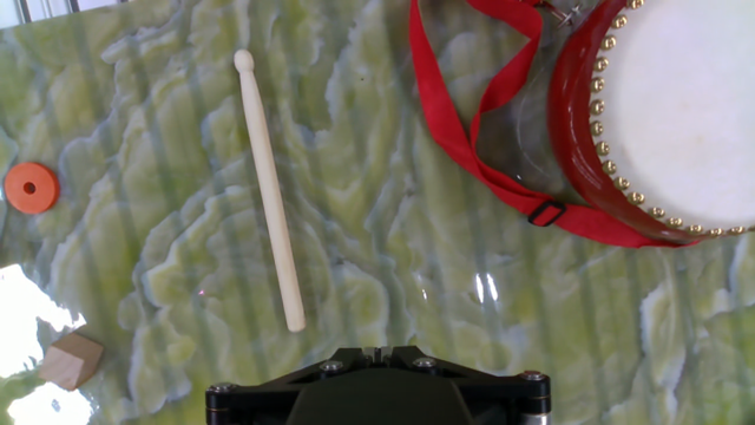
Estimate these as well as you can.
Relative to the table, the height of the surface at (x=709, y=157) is 115 mm.
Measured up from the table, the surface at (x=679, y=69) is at 114 mm.
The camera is 437 mm above the table.
